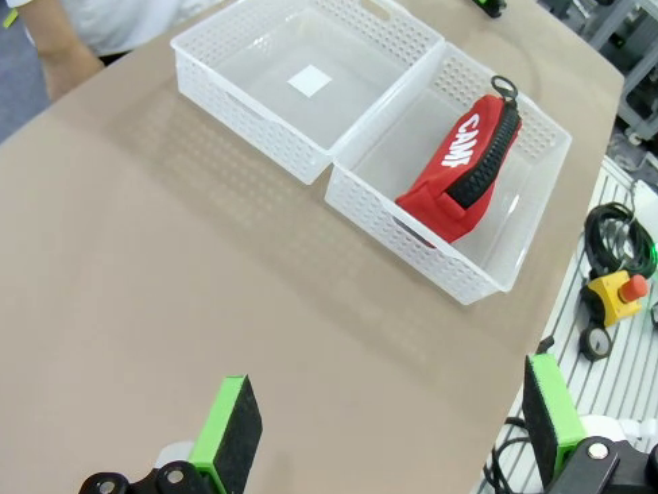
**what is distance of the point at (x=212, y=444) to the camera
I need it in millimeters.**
It's 109 millimeters away.

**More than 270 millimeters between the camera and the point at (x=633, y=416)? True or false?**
True

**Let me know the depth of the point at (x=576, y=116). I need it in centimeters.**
It's roughly 74.5 centimeters from the lens.

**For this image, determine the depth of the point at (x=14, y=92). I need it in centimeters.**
It's 148.0 centimeters away.

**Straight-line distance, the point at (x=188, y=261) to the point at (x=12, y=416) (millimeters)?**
About 219 millimeters apart.

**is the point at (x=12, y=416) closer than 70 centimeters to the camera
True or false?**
True

